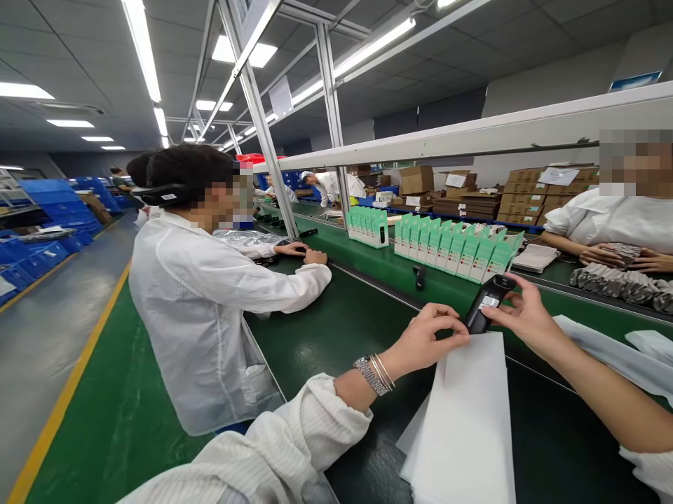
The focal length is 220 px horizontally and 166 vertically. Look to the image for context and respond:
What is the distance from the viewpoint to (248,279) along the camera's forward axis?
20.85 inches

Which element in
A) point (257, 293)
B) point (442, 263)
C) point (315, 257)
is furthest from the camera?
point (315, 257)

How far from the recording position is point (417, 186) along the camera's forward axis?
4337mm

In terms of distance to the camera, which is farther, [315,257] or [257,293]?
[315,257]

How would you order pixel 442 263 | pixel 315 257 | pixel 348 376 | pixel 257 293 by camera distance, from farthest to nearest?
1. pixel 315 257
2. pixel 442 263
3. pixel 257 293
4. pixel 348 376

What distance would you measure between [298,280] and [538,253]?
83.8cm

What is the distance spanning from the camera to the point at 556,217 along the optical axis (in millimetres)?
814

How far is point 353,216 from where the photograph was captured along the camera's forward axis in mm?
1072

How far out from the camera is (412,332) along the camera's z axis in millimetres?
311

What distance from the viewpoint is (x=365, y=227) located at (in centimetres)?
101.8

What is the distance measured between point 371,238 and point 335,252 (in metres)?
0.25

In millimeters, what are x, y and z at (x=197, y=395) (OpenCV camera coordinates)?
(-378, 522, 642)

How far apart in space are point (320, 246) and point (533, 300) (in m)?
1.02

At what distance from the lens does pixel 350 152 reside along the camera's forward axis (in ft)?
1.85

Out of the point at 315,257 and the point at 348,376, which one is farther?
the point at 315,257

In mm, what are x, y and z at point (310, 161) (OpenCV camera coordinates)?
(-84, -399, 747)

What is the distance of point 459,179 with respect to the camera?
3.39 m

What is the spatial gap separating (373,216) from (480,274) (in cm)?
51.0

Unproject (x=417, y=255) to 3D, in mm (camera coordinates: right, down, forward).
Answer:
(305, 17, 809)

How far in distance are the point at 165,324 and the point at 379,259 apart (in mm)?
787

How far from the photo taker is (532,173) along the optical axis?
98.51 inches

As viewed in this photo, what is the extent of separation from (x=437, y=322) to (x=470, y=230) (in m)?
0.47
